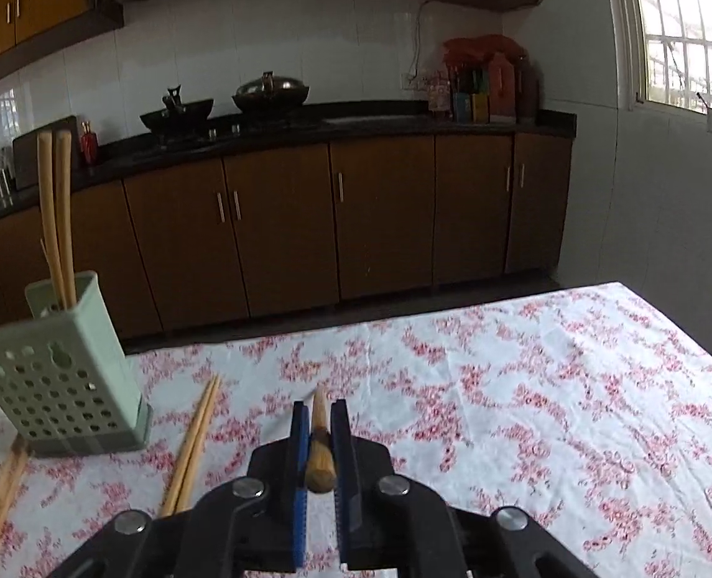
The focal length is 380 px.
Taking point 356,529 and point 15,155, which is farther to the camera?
point 15,155

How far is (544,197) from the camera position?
1614mm

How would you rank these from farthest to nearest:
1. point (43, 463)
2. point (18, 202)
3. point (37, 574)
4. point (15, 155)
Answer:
point (15, 155) > point (18, 202) > point (43, 463) > point (37, 574)

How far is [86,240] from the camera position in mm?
1186

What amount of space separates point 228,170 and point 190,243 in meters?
0.308

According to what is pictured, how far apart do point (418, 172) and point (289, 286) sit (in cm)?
68.3

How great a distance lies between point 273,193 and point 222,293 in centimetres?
44.9

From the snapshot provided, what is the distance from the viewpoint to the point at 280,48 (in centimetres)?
156.1

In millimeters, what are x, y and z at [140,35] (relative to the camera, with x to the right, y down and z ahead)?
(-990, -1267, 1326)

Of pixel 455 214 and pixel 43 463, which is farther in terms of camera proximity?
pixel 455 214

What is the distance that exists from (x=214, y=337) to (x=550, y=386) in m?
1.405

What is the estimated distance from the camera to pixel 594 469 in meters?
0.235

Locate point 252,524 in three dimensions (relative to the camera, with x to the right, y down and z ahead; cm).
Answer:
(-2.1, 4.9, 6.6)

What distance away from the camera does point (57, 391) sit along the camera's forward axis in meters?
0.216

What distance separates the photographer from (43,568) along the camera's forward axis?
0.473 ft

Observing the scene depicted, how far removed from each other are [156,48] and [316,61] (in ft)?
2.595

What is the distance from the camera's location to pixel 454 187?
1.494 m

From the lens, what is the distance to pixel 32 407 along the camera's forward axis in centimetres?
21.4

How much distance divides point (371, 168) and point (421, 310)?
63.3 centimetres

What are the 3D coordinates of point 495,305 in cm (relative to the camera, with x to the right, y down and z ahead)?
(17.9, 1.9, 46.7)

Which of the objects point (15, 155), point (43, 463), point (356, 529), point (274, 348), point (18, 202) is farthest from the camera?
point (15, 155)

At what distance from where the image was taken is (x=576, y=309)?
0.452m

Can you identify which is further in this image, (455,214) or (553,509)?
(455,214)
